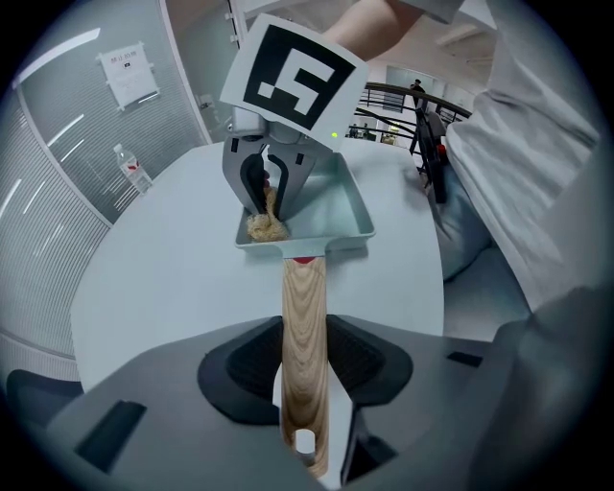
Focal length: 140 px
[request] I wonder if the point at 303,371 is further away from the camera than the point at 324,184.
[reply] Nope
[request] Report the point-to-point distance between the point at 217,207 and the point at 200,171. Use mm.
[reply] 233 millimetres
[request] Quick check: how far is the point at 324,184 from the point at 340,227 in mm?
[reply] 104 millimetres
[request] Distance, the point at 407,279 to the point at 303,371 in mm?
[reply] 155 millimetres
